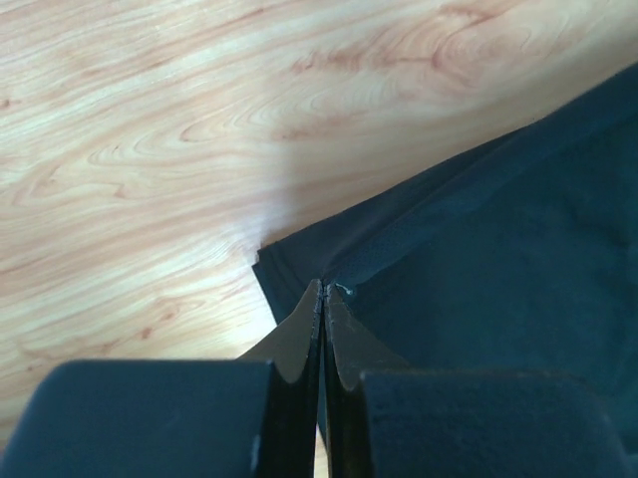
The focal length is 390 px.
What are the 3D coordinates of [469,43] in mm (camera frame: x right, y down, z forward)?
(89, -124, 241)

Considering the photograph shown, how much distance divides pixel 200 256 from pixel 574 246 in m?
0.257

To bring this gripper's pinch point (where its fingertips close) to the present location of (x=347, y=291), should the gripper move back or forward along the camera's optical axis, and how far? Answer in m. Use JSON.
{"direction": "forward", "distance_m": 0.103}

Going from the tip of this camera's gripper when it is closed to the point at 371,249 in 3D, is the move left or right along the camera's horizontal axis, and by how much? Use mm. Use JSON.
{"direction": "right", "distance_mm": 30}

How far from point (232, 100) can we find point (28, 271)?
185 mm

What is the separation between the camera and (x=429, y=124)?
0.821 ft

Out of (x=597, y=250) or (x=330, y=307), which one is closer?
(x=330, y=307)

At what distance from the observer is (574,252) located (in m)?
0.266

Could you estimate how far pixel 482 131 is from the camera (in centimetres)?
25.1

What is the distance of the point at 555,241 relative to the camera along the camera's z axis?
0.869 ft

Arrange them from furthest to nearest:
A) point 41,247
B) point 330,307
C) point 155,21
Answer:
1. point 41,247
2. point 155,21
3. point 330,307

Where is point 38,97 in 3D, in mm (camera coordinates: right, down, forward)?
(-183, -92, 244)

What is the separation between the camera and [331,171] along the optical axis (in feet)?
0.838

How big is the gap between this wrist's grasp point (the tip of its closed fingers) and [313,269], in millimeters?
104

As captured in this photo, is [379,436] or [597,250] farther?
[597,250]

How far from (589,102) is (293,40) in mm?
188

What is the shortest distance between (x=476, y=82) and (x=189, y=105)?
183mm

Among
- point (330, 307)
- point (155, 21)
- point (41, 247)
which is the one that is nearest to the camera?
point (330, 307)

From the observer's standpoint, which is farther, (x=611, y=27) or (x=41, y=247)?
(x=41, y=247)

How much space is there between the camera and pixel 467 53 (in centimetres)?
24.2

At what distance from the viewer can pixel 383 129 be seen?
0.251 m

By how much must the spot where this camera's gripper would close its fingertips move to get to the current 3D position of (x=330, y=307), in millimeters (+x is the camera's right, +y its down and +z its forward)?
(3, 0, -29)

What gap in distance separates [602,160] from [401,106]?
13.8cm

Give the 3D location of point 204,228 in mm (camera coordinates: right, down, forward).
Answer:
(-81, -9, 262)

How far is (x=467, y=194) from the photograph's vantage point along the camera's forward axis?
9.85 inches

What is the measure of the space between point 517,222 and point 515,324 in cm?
7.3

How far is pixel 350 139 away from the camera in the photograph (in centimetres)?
25.2
